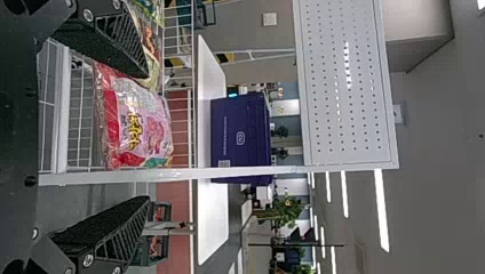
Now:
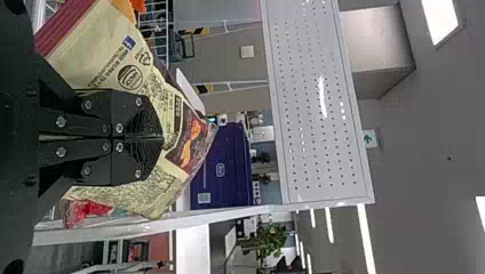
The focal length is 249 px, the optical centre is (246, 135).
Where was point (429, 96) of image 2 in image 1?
[466, 69]
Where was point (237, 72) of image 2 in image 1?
[259, 41]
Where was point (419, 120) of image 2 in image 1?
[451, 95]
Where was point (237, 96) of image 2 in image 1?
[258, 66]
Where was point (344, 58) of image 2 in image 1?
[378, 19]
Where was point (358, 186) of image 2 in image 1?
[383, 151]
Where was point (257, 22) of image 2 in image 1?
out of view
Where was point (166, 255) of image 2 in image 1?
[187, 217]
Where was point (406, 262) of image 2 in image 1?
[421, 238]
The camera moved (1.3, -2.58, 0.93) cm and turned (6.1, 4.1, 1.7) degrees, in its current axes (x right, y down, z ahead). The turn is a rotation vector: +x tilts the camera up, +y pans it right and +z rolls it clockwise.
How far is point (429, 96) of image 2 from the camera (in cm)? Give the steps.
Same point in image 1: (466, 69)
Lens distortion: small
Corrected for the turn = (466, 69) rotated by (-6.1, -4.1, -1.7) degrees = (430, 94)
Disparity in y = 94 - 96 = -2 px, too small to triangulate
Depth ≈ 212.0 cm
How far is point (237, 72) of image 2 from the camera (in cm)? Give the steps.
Same point in image 1: (259, 41)
Lens distortion: small
Corrected for the turn = (259, 41) rotated by (-6.1, -4.1, -1.7) degrees = (239, 70)
Disparity in x = 239 - 237 = 2 px, too small to triangulate
Depth ≈ 243.3 cm
